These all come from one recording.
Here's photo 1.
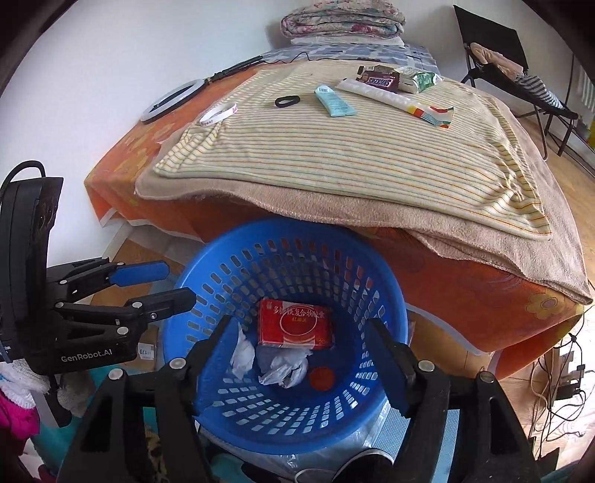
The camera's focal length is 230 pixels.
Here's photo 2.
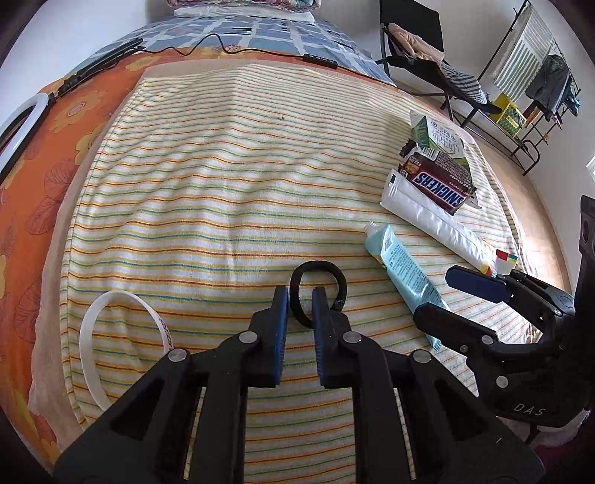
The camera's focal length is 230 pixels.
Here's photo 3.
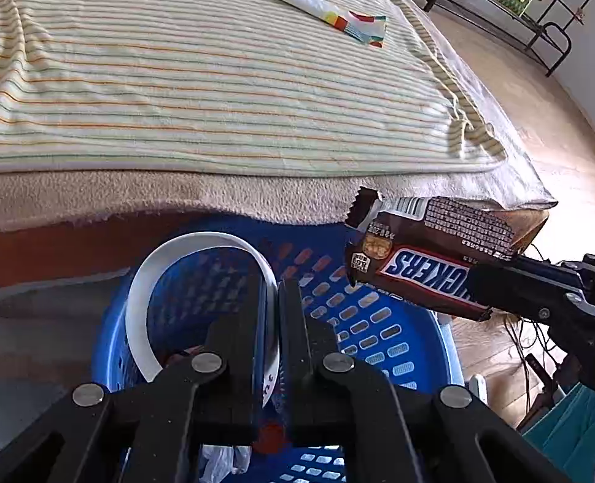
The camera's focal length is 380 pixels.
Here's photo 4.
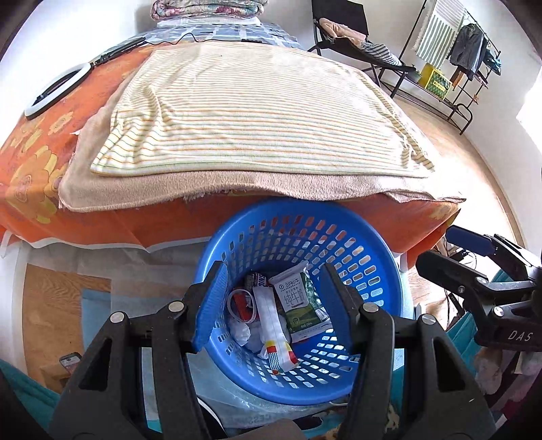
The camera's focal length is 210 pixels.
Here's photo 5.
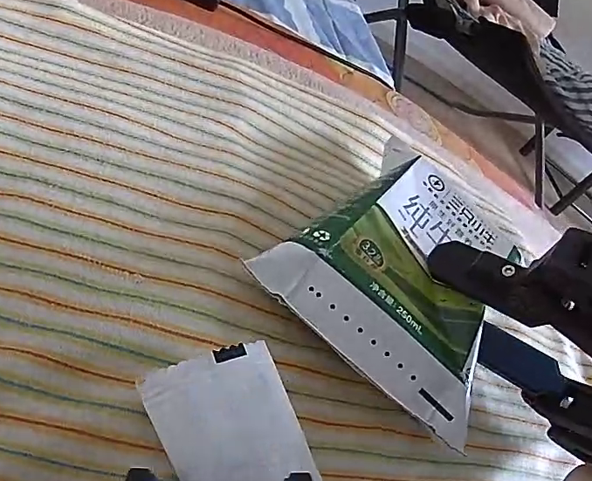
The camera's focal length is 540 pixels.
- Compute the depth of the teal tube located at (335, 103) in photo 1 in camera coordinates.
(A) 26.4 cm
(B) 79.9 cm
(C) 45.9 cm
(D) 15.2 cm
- A
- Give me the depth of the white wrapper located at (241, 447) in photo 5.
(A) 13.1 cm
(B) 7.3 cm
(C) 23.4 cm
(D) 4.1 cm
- A
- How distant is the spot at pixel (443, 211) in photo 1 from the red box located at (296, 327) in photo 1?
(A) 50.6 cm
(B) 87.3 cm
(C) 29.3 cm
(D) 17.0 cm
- C
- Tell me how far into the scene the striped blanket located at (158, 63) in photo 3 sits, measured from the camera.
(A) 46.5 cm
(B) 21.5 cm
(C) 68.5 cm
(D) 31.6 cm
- B
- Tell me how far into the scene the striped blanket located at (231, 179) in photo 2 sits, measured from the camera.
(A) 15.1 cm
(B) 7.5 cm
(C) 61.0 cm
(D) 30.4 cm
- A
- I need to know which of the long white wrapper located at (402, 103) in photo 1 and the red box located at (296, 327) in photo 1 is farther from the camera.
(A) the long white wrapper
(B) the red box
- B
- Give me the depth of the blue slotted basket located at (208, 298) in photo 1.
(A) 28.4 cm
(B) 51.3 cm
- A
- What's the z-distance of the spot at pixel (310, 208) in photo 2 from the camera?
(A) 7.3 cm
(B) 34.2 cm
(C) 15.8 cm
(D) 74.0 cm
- C
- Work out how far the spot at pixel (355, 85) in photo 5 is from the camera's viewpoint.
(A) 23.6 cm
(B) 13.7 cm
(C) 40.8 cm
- C
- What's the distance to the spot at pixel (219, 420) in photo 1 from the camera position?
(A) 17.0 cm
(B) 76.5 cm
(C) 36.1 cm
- A
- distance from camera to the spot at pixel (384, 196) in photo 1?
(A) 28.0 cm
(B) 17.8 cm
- B
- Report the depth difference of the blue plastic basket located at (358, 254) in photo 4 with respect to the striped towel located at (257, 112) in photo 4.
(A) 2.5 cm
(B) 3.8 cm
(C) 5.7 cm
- B
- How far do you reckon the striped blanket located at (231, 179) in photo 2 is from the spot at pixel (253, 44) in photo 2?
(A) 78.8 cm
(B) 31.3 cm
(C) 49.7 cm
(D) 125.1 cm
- C
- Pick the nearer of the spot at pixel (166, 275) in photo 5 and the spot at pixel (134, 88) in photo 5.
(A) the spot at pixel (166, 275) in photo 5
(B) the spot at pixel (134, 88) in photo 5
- A
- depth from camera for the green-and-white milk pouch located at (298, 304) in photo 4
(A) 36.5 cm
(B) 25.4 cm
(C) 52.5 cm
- A
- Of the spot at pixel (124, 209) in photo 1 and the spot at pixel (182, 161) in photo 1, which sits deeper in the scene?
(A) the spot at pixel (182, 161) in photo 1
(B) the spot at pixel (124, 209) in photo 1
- B
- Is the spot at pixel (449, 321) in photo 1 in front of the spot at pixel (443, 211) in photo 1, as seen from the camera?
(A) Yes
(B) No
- B
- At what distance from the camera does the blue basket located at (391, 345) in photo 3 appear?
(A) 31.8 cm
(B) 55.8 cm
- A
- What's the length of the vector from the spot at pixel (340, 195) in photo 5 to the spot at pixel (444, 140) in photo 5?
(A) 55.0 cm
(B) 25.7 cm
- B
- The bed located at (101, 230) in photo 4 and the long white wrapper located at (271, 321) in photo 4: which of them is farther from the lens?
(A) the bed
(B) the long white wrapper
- B
